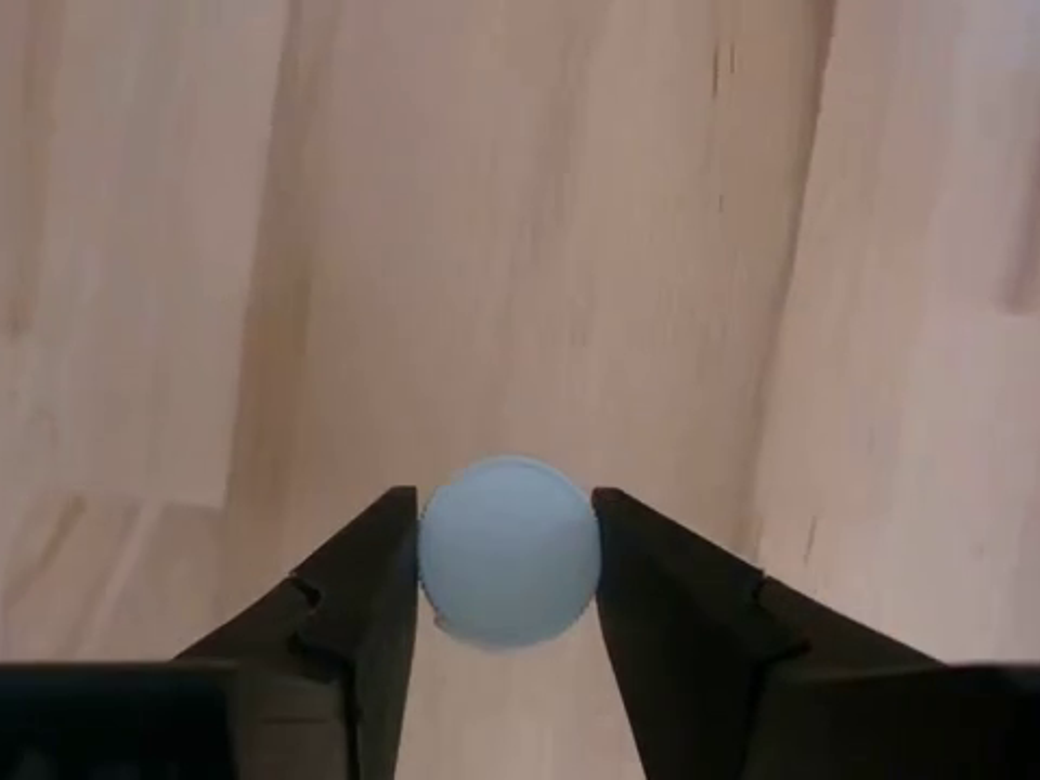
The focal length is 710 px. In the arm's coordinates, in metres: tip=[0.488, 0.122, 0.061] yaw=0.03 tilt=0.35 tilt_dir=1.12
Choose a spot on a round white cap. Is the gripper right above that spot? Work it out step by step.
Round white cap: at (508, 551)
Spot straight below the gripper: (519, 513)
Gap right in the picture ≈ -0.006 m
Gap up in the picture ≈ -0.001 m
Picture right, in the arm's axes = (cos(yaw), sin(yaw)) = (cos(0.03), sin(0.03)) = (1.000, 0.030)
Picture up, in the arm's axes = (-sin(yaw), cos(yaw)) = (-0.030, 1.000)
Move = gap right × picture right + gap up × picture up = -0.006 × (1.000, 0.030) + (-0.001) × (-0.030, 1.000) = (-0.006, -0.001) m
Target = tip + move = (0.488, 0.122) + (-0.006, -0.001) = (0.482, 0.121) m
Distance to move = √((-0.006)² + (-0.001)²) = 0.006 m
Lined up (within 0.02 m)? 0.006 < 0.02, so yes
